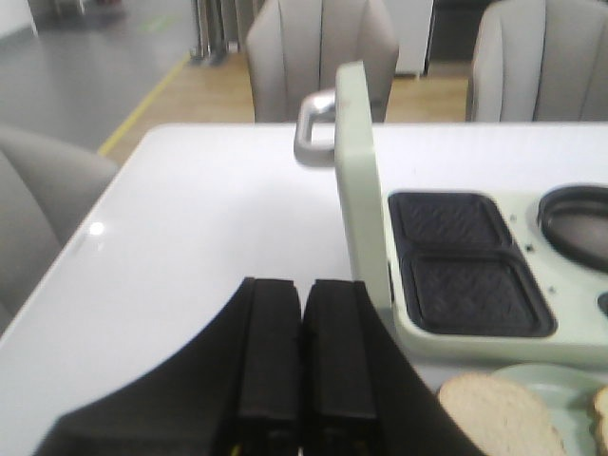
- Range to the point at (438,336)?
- 0.433 meters
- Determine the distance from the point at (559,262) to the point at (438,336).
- 0.178 meters
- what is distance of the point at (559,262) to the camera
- 0.507 meters
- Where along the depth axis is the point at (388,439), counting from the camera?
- 0.066 meters
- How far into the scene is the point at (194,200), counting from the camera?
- 0.725 meters
